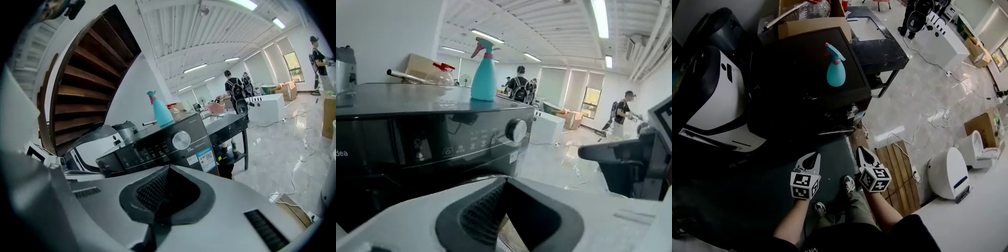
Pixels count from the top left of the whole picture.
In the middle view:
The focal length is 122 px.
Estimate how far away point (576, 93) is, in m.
4.96
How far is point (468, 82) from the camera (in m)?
5.40
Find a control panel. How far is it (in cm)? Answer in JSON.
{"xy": [420, 144], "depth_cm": 17.5}
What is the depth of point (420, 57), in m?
1.16
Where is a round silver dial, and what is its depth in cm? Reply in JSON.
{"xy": [516, 129], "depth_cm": 32.3}
